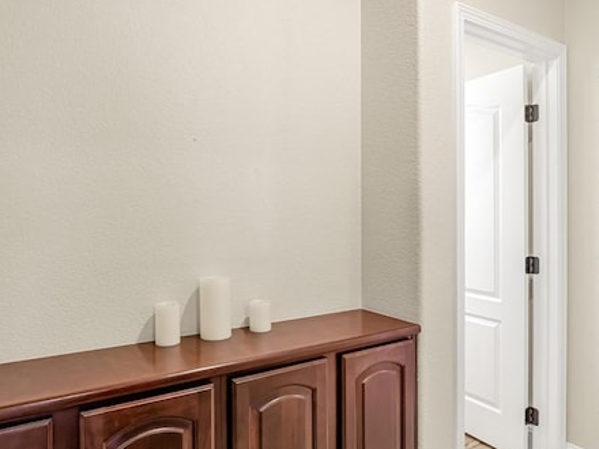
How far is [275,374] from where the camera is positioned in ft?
4.74

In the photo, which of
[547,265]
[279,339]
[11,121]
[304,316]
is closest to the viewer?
[11,121]

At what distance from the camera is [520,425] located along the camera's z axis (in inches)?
97.4

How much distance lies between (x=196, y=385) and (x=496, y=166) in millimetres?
2035

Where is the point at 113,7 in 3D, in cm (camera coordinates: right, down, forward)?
(-62, -72, 151)

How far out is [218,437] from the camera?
53.4 inches

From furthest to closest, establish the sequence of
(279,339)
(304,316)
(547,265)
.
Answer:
(547,265) → (304,316) → (279,339)

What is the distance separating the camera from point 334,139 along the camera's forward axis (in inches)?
78.4

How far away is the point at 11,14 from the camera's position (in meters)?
1.36

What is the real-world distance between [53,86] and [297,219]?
3.25 feet

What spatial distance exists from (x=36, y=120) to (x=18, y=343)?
0.68 metres

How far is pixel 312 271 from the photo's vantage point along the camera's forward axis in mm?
1937

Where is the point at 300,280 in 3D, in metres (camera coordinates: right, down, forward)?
(0.00, 0.23, 1.91)

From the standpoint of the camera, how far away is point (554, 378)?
236cm

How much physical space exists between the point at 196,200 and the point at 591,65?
2041 millimetres

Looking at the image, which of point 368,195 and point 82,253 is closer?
point 82,253

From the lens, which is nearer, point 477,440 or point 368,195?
point 368,195

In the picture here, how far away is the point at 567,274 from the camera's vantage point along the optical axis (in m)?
2.37

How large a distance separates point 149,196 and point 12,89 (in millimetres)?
509

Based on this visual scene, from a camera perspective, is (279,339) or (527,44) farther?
(527,44)

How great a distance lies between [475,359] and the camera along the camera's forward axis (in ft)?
8.94

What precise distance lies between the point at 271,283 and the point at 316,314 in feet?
0.84

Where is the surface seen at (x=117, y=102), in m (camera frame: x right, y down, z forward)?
(-0.61, -0.41, 1.52)
